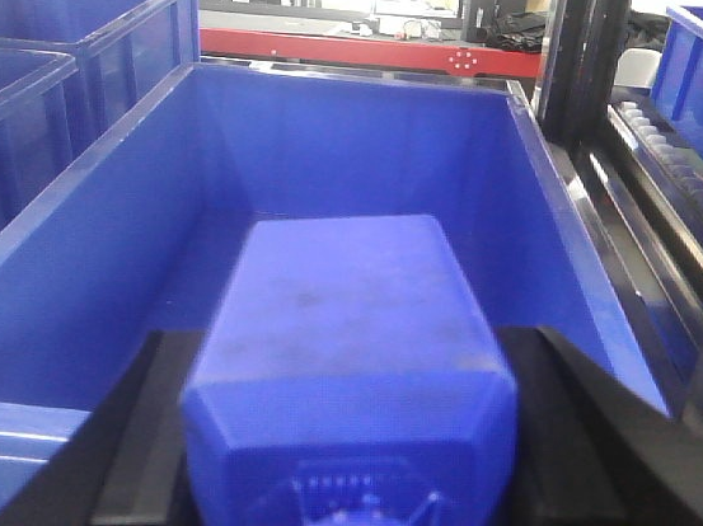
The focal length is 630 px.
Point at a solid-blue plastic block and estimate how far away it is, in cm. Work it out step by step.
Position in the image: (351, 370)
Edges: (192, 370), (509, 370)
Apparent size = 509 − 192 = 317 px
Real size ≈ 3.7 cm
Depth = focal length × real size / apparent size = 630 × 3.7 / 317 = 7.4 cm
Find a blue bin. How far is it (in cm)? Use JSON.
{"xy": [125, 20], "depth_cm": 78.0}
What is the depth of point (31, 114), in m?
0.59
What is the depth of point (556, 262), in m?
0.41
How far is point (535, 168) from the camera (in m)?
0.50
